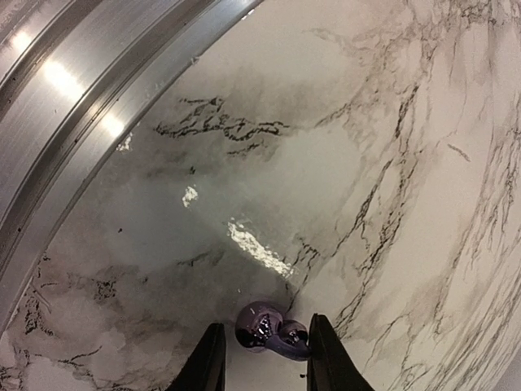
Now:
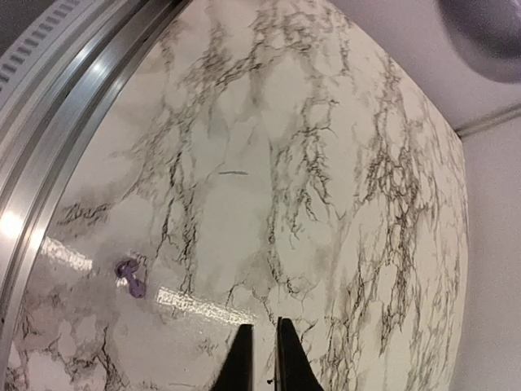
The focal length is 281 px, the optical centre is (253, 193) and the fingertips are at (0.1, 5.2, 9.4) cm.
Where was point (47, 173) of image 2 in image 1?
[164, 14]
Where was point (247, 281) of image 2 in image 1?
[413, 313]
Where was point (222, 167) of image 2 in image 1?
[453, 137]
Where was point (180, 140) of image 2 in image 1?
[420, 67]
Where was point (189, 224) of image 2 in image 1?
[396, 212]
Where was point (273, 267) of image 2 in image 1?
[440, 299]
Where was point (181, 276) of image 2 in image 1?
[352, 294]
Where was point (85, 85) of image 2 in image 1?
out of view
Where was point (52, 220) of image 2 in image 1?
[146, 116]
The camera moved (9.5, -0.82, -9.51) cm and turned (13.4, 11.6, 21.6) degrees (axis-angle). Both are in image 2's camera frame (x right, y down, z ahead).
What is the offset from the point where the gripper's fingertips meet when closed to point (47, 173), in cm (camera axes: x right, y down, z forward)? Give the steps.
Match in image 1: (164, 14)
Lens distortion: too large to triangulate
Depth ~ 17.0 cm
Right of the camera ~ -15.4 cm
Down from the camera ~ -1.5 cm
Offset = (right, down, depth) - fingertips = (-15.4, -1.5, 17.0) - (0.1, 5.2, 9.4) = (-15.5, -6.7, 7.6) cm
Between the fingers? no
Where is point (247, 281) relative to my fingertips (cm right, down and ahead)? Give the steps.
Match in image 1: (413, 313)
Lens distortion: too large to triangulate
Depth ~ 23.2 cm
Right of the camera ~ -0.5 cm
Down from the camera ~ 7.5 cm
Offset = (right, down, depth) - fingertips = (-0.5, 7.5, 23.2) - (0.1, 5.2, 9.4) = (-0.6, 2.3, 13.8) cm
Between the fingers? no
